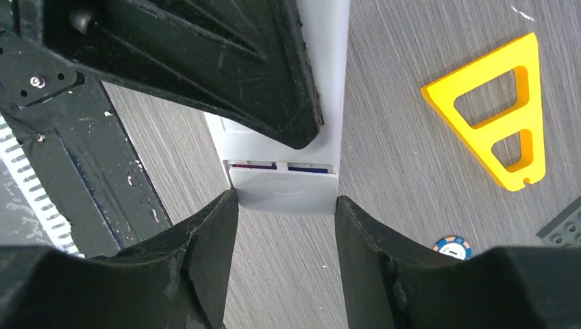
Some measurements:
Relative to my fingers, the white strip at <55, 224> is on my left.
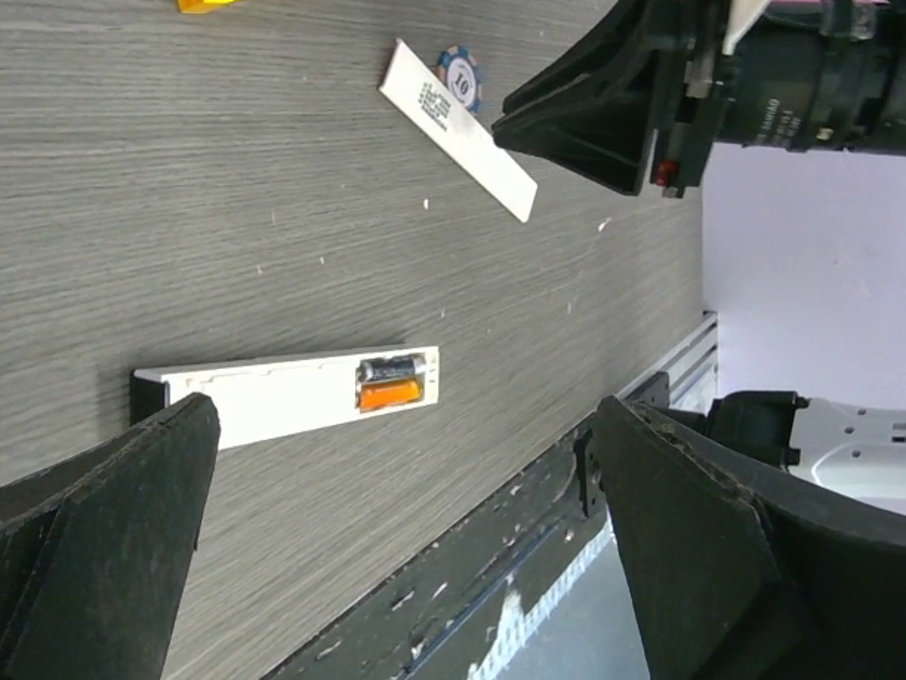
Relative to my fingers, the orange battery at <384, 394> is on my left.
